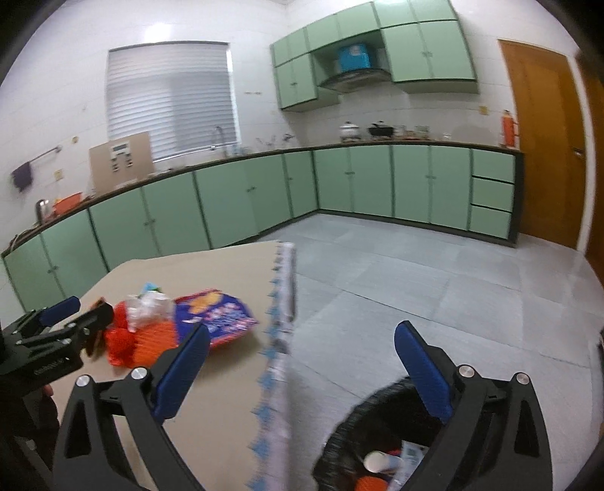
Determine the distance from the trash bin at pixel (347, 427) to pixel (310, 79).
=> 2.95 m
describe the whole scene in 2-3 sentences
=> A kitchen with green upper and lower cabinets runs along white tiled walls, with a blind-covered window and a brown wooden door on the right. In the foreground, a table with a tan cover holds a pile of red, orange, white and purple items, and a bin with a black liner sits to its right with some items inside. Black and blue gripper fingers show at the left and bottom of the frame.
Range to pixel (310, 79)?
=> 2.10 m
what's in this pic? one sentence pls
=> A wide-angle view of a kitchen with green cabinets, a covered table holding a pile of colorful items, and a black-lined bin in front, with gripper fingers at the bottom of the frame.
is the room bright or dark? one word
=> Bright
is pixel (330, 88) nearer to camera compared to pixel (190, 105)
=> Nope
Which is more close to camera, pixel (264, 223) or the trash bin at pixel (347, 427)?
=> The trash bin at pixel (347, 427)
